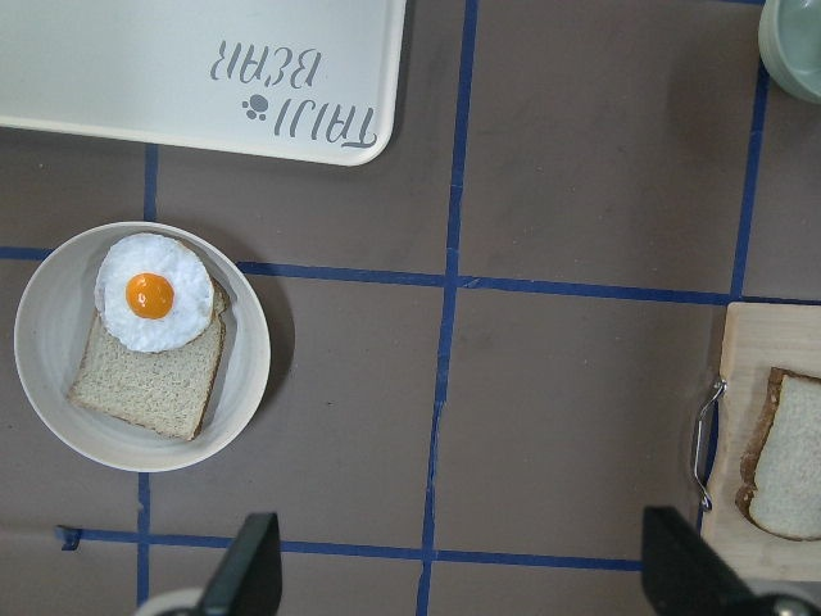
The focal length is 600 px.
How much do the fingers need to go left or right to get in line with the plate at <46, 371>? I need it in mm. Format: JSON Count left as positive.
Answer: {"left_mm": 307}
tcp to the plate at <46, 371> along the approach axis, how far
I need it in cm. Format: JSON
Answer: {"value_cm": 31.5}
